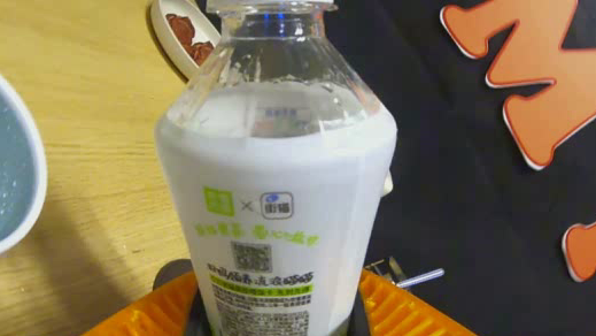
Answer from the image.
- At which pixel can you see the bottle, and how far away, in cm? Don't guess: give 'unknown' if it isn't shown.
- column 273, row 205, 7.9 cm
